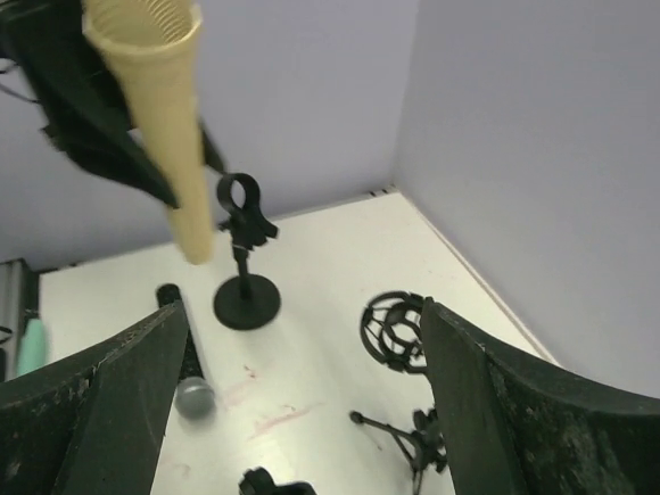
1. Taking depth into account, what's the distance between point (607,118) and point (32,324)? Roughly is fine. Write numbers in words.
Eighty-two centimetres.
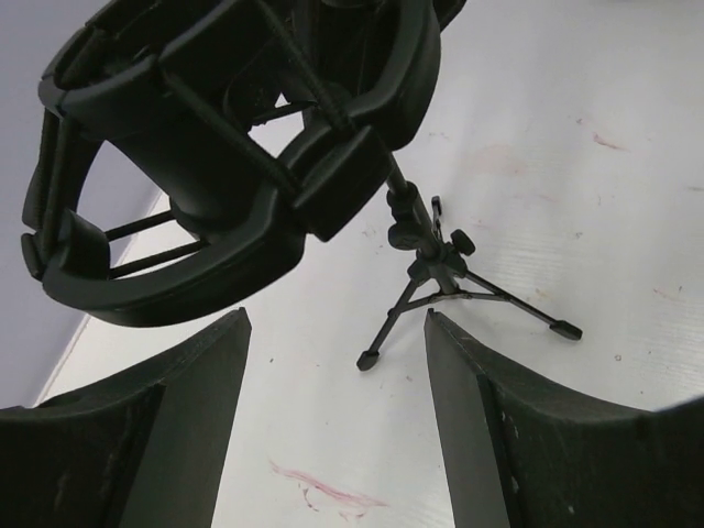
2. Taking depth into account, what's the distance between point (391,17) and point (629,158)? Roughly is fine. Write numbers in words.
Thirty-two centimetres.
